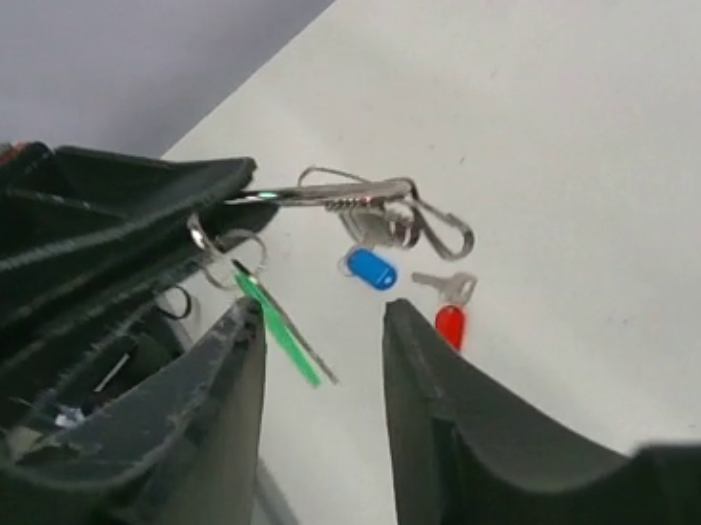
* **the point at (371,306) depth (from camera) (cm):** 58.1
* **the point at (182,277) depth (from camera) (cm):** 20.9
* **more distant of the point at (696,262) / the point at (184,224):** point at (696,262)
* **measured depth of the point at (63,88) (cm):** 76.3
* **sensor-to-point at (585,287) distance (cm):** 51.0
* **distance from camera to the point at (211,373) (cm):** 10.2
